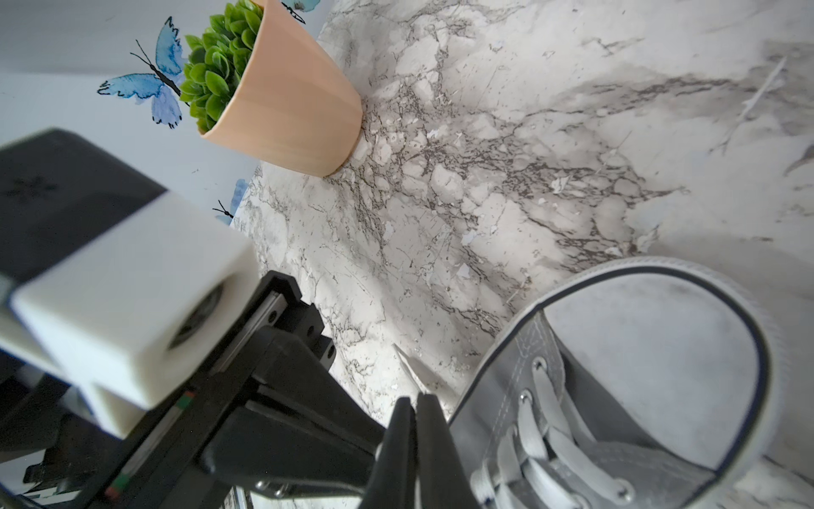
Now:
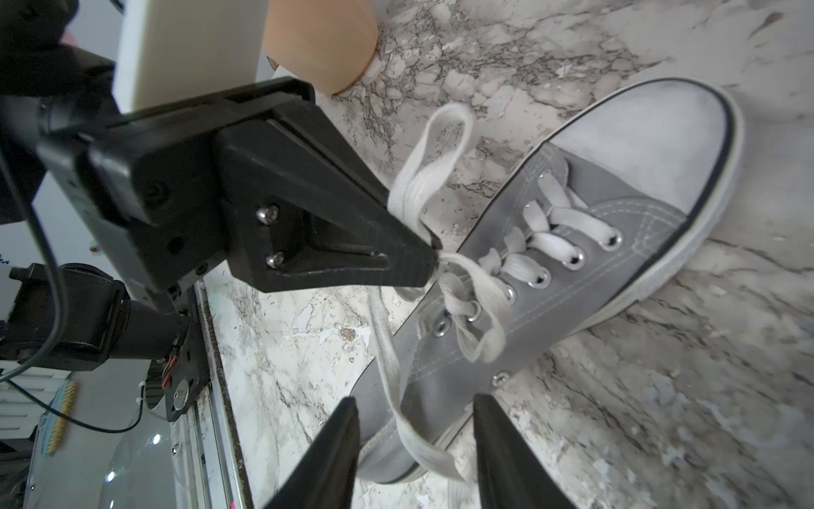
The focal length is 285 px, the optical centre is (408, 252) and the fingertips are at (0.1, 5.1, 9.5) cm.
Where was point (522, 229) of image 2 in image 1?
[516, 447]
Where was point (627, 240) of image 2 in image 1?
[641, 494]
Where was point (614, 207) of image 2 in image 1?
[622, 455]
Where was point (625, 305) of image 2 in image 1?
out of view
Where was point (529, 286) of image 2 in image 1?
out of view
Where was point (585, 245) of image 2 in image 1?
[590, 496]
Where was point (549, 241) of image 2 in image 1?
[545, 483]
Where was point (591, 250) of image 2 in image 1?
[597, 502]
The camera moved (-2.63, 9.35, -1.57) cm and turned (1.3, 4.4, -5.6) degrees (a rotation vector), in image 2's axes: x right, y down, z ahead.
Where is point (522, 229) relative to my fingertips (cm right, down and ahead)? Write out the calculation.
In image 1: (516, 447)
Lens distortion: small
Without the rotation = (516, 447) rotated by (-1.3, -4.4, 5.6) degrees = (474, 460)
Shift in y = 460 - 229 = 231 px
Pixels from centre = 460 - 252 = 208 px
Depth = (focal length * move down - pixels from centre * move ahead) / shift = (285 * 9.35 - 208 * (-1.57)) / 231 = (2664.75 - (-326.56)) / 231 = 2991.31 / 231 = 12.9 cm
Right of the camera = (x - centre x) * depth / focal length = (522 - 408) * 12.9 / 285 = 5.2 cm
Down from the camera = (y - centre y) * depth / focal length = (229 - 252) * 12.9 / 285 = -1.0 cm
From the fingertips = (right, down, depth) - fingertips = (5.2, -1.0, 12.9) - (0.1, 5.1, 9.5) = (5.1, -6.1, 3.4) cm
Would closing now pinch that exact spot? no
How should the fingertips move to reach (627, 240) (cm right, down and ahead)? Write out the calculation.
In image 1: (641, 494)
Lens distortion: small
Without the rotation = (641, 494) rotated by (-1.3, -4.4, 5.6) degrees = (587, 512)
Shift in y = 512 - 240 = 272 px
Pixels from centre = 512 - 252 = 260 px
Depth = (focal length * move down - pixels from centre * move ahead) / shift = (285 * 9.35 - 260 * (-1.57)) / 272 = (2664.75 - (-408.2)) / 272 = 3072.95 / 272 = 11.3 cm
Right of the camera = (x - centre x) * depth / focal length = (627 - 408) * 11.3 / 285 = 8.7 cm
Down from the camera = (y - centre y) * depth / focal length = (240 - 252) * 11.3 / 285 = -0.5 cm
From the fingertips = (right, down, depth) - fingertips = (8.7, -0.5, 11.3) - (0.1, 5.1, 9.5) = (8.6, -5.6, 1.8) cm
Would closing now pinch that exact spot? no
